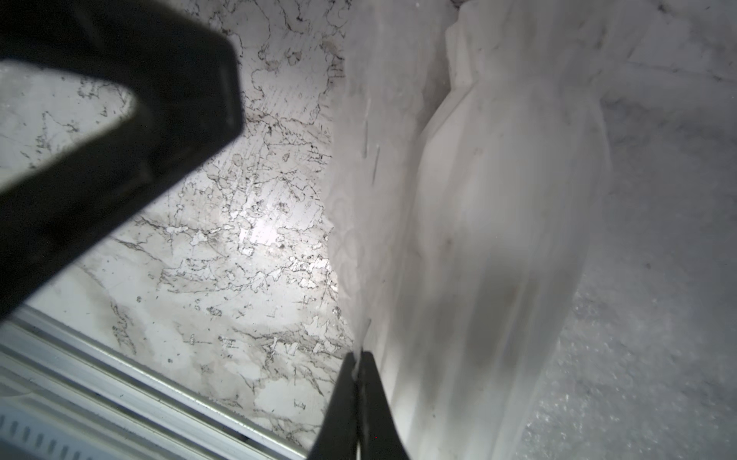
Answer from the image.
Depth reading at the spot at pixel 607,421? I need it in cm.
19.7
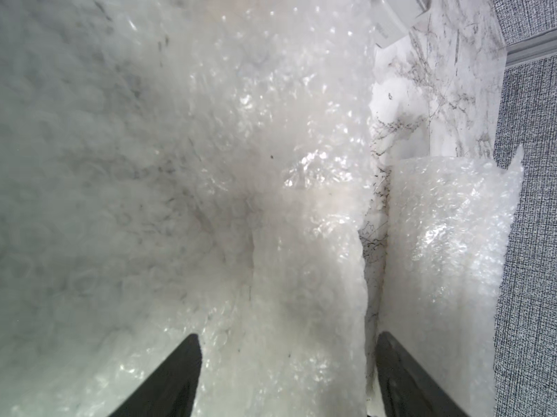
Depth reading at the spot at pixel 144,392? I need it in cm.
6.4
